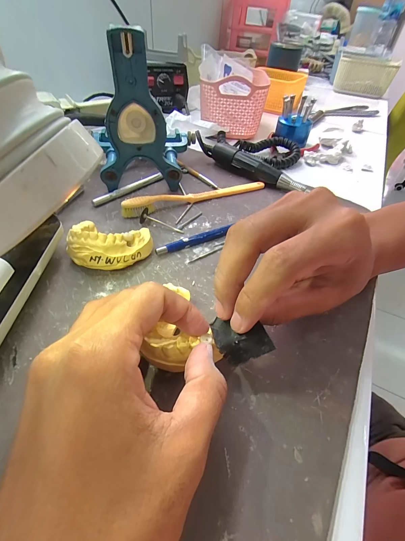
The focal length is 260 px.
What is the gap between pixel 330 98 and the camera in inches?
34.47

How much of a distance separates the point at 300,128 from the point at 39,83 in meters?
0.781

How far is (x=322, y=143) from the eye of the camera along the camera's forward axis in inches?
18.84

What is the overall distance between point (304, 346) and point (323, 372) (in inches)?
0.78

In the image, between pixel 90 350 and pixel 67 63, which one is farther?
pixel 67 63

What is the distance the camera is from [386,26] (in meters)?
1.433

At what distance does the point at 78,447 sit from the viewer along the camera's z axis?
82mm

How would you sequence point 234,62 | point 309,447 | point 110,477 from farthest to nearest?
point 234,62
point 309,447
point 110,477

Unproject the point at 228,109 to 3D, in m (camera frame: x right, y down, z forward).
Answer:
(0.044, -0.270, 0.439)

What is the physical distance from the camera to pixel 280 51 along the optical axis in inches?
26.86

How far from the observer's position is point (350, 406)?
161mm

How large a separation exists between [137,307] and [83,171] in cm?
5.8

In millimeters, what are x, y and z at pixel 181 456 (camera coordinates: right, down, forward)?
(-8, 69, 97)

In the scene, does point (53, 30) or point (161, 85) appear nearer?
point (161, 85)

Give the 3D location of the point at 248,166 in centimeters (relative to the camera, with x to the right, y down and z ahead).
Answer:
(6.1, -13.9, 35.1)

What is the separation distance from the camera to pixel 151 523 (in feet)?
0.272

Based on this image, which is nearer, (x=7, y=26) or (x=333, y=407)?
(x=333, y=407)

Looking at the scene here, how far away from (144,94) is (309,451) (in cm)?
30.2

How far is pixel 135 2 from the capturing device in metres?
0.695

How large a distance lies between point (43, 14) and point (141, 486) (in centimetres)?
92.2

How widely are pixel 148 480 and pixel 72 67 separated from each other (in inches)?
37.45

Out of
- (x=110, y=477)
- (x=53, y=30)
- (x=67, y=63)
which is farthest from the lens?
(x=67, y=63)

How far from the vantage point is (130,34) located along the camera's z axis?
0.211 m
